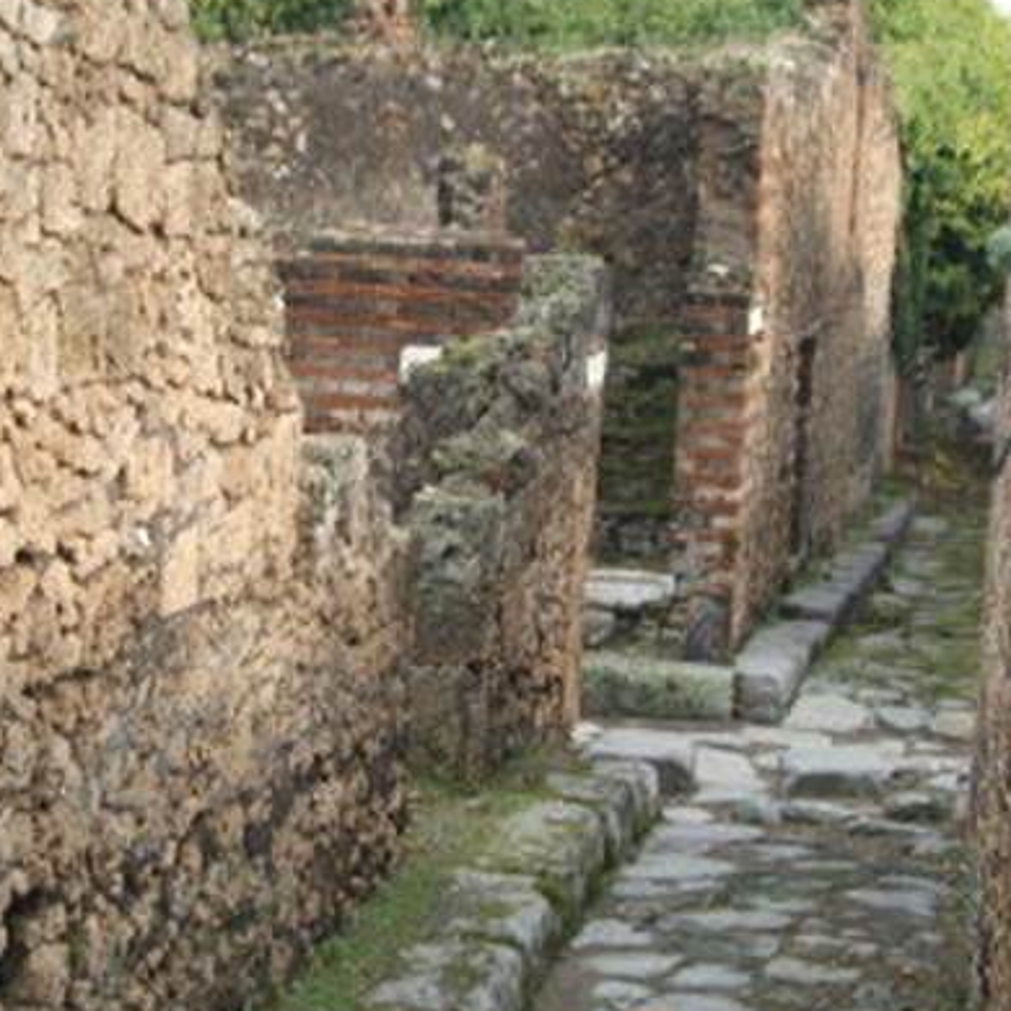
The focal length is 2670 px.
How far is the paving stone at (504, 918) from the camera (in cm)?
732.0
